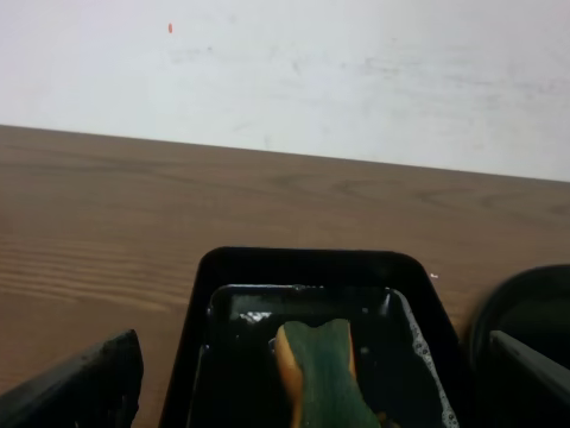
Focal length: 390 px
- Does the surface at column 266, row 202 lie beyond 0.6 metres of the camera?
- No
